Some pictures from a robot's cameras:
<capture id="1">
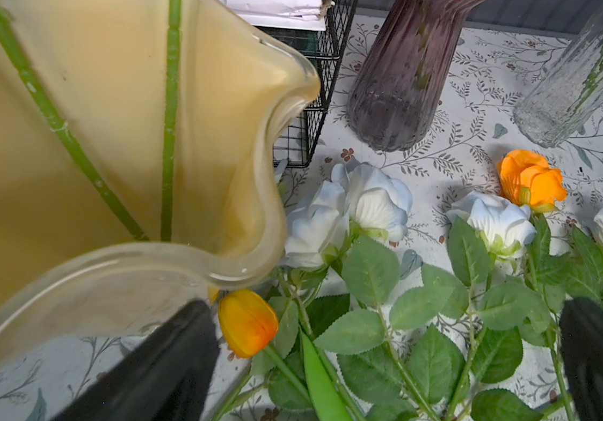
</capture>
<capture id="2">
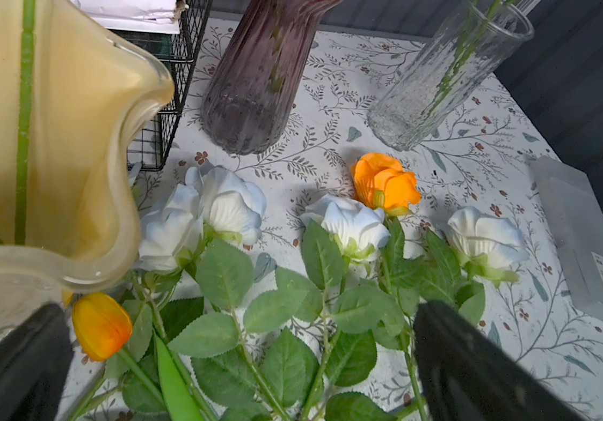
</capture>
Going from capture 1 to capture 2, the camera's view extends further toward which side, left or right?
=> right
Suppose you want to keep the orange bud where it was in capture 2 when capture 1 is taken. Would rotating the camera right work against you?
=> no
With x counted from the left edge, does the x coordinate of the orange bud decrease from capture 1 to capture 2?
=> yes
